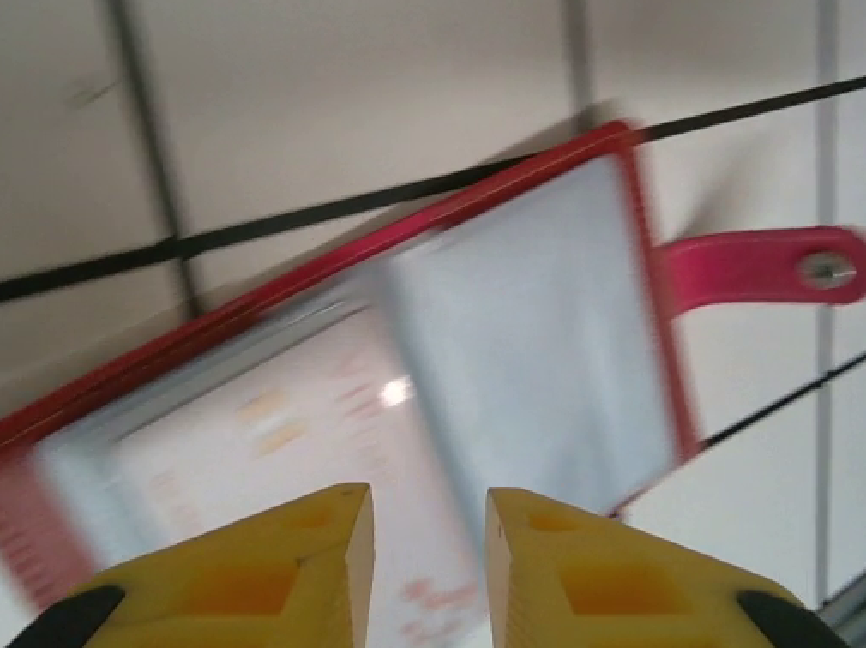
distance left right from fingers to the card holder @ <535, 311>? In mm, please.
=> 25 millimetres right
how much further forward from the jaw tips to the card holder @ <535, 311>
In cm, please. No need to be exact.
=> About 7 centimetres
